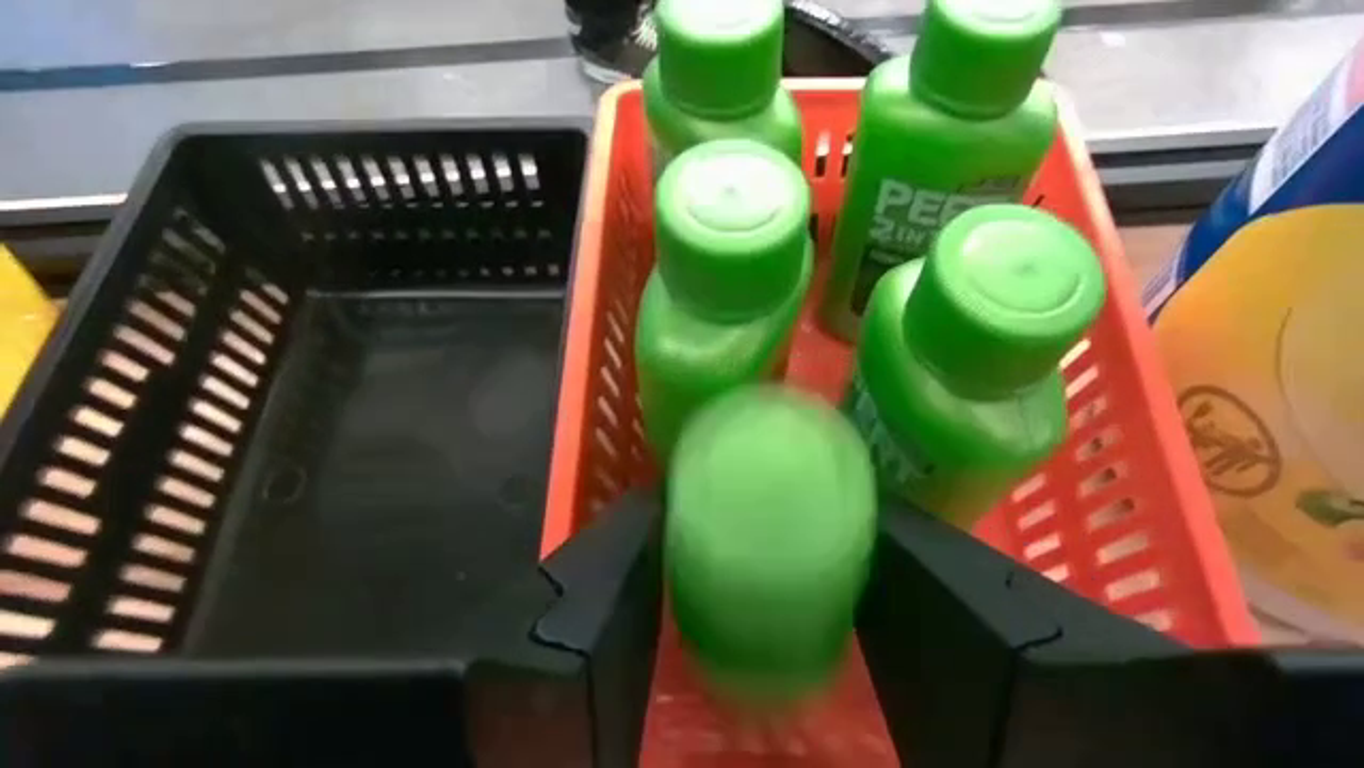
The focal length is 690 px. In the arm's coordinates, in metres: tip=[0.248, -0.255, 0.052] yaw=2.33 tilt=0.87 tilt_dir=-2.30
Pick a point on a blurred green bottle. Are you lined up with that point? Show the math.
Blurred green bottle: at (770, 461)
Where the gripper would land if lowered straight down: (760, 500)
Offset right in the image: about 0.001 m
Offset up in the image: about -0.003 m
Image right, in the arm's axes = (cos(yaw), sin(yaw)) = (cos(2.33), sin(2.33)) = (-0.688, 0.725)
Image up, in the arm's axes = (-sin(yaw), cos(yaw)) = (-0.725, -0.688)
Move = offset right * image right + offset up * image up = 0.001 * (-0.688, 0.725) + (-0.003) * (-0.725, -0.688) = (0.001, 0.003) m
Goal = tip + move = (0.248, -0.255) + (0.001, 0.003) = (0.249, -0.252) m
Distance to move = sqrt(0.001^2 + 0.003^2) = 0.003 m
Lined up (within 0.02 m)? 0.003 < 0.02, so yes
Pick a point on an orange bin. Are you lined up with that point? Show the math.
Orange bin: at (1109, 513)
Where the gripper would land if lowered straight down: (760, 500)
Offset right in the image: about 0.068 m
Offset up in the image: about 0.006 m
Image right, in the arm's axes = (cos(yaw), sin(yaw)) = (cos(2.33), sin(2.33)) = (-0.688, 0.725)
Image up, in the arm's axes = (-sin(yaw), cos(yaw)) = (-0.725, -0.688)
Move = offset right * image right + offset up * image up = 0.068 * (-0.688, 0.725) + 0.006 * (-0.725, -0.688) = (-0.051, 0.045) m
Goal = tip + move = (0.248, -0.255) + (-0.051, 0.045) = (0.197, -0.210) m
Distance to move = sqrt((-0.051)^2 + 0.045^2) = 0.068 m
Lined up (within 0.02 m)? 0.068 >= 0.02, so no
